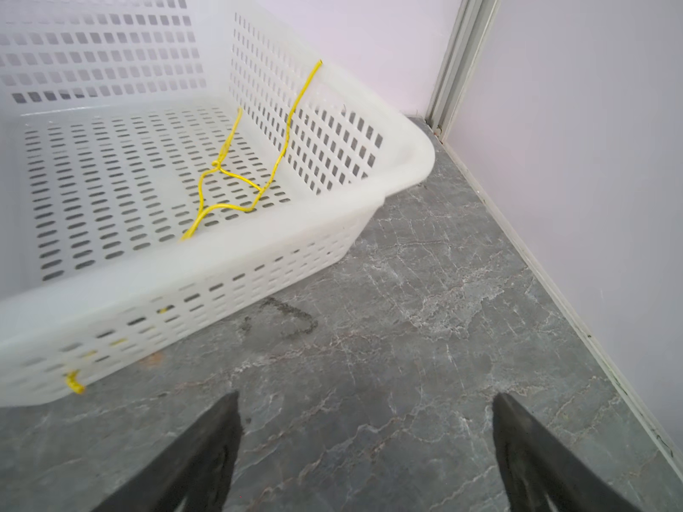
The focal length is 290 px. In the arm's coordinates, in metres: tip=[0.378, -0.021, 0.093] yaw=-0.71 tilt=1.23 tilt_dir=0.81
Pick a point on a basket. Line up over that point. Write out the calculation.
Basket: at (100, 93)
Spot straight below the gripper: (339, 460)
Error right in the picture ≈ -0.263 m
Error up in the picture ≈ 0.282 m
Picture right, in the arm's axes = (cos(yaw), sin(yaw)) = (cos(-0.71), sin(-0.71)) = (0.758, -0.652)
Picture up, in the arm's axes = (-sin(yaw), cos(yaw)) = (0.652, 0.758)
Move = error right × picture right + error up × picture up = -0.263 × (0.758, -0.652) + 0.282 × (0.652, 0.758) = (-0.015, 0.385) m
Goal = tip + move = (0.378, -0.021) + (-0.015, 0.385) = (0.363, 0.364) m
Distance to move = √((-0.015)² + 0.385²) = 0.385 m
Lined up to begin with (within 0.02 m)? 0.385 ≥ 0.02, so no
